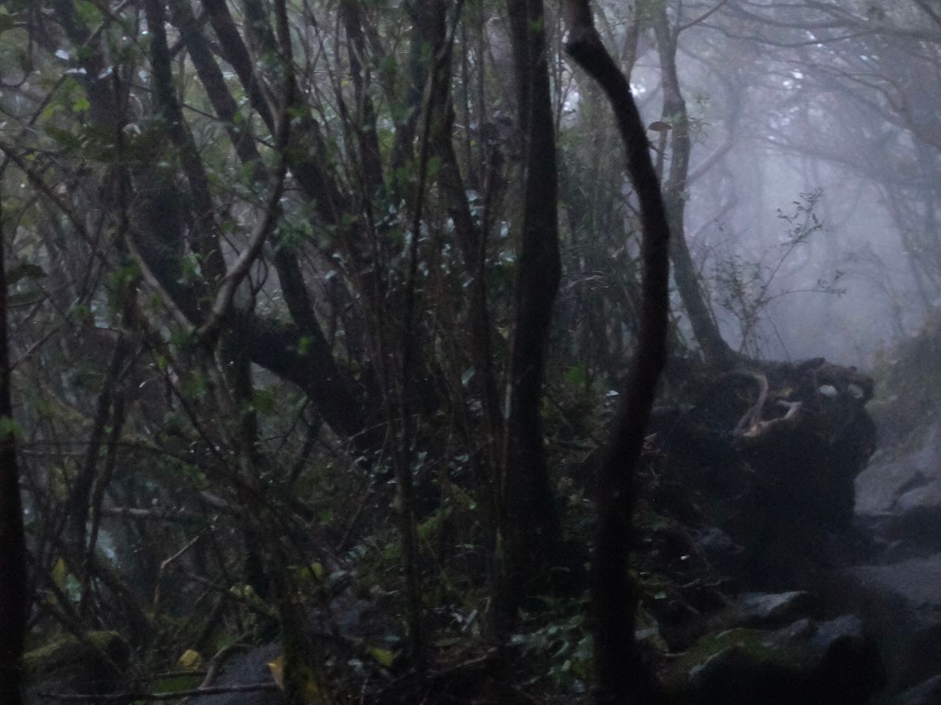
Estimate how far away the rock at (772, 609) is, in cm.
637.9
